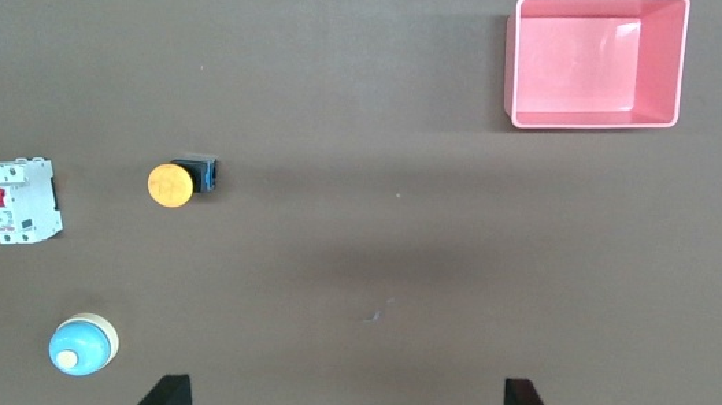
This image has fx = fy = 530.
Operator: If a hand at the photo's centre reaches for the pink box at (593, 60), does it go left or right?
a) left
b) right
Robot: b
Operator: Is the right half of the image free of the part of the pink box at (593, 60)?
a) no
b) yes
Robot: a
